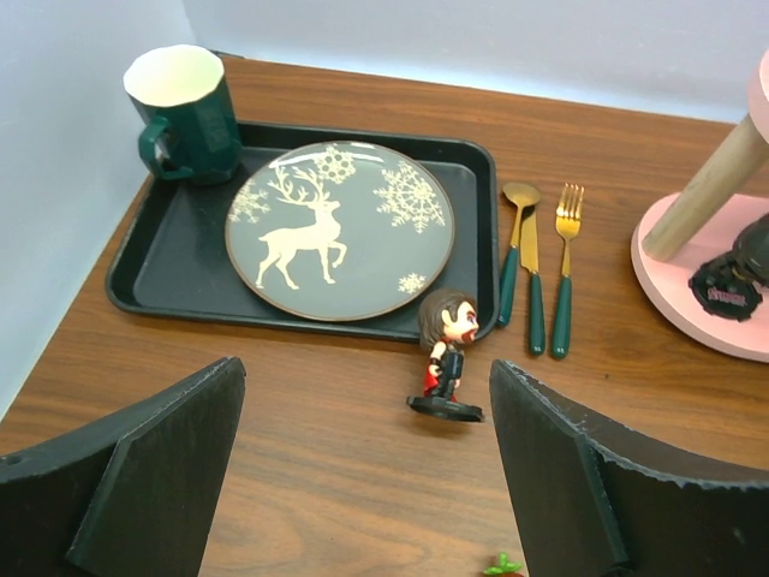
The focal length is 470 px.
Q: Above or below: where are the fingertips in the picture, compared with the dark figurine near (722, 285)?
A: below
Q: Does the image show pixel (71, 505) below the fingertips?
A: yes
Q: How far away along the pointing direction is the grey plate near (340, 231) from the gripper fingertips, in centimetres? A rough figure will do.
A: approx. 27 centimetres
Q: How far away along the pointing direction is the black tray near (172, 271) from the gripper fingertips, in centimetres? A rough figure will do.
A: approx. 22 centimetres
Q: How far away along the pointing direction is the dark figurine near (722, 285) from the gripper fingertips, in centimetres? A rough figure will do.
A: approx. 19 centimetres
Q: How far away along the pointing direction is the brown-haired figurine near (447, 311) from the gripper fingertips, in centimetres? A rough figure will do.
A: approx. 14 centimetres
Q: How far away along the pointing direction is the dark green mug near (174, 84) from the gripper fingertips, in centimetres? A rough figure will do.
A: approx. 32 centimetres
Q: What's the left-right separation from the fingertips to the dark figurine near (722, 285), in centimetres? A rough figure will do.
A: right by 30 centimetres
